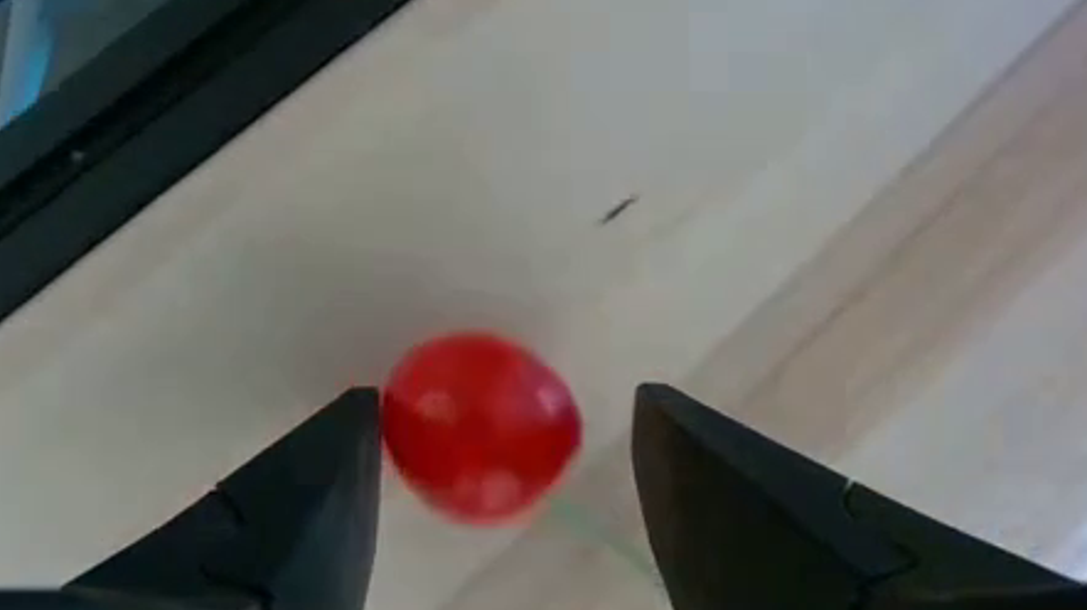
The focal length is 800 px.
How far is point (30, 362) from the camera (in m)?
0.108
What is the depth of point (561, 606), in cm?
12.0
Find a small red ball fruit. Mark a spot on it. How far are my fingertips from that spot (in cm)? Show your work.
Where the fingertips would meet: at (522, 432), depth: about 10.9 cm
Small red ball fruit: at (483, 426), depth: about 10.0 cm
Forward = object depth - fingertip depth = 10.0 - 10.9 = -0.9 cm
Right of the fingertips: about -0.6 cm
Down from the fingertips: about -0.2 cm
Distance = sqrt(forward^2 + right^2 + down^2) = sqrt((-0.9)^2 + (-0.6)^2 + (-0.2)^2) = 1.1 cm
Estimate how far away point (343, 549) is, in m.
0.083
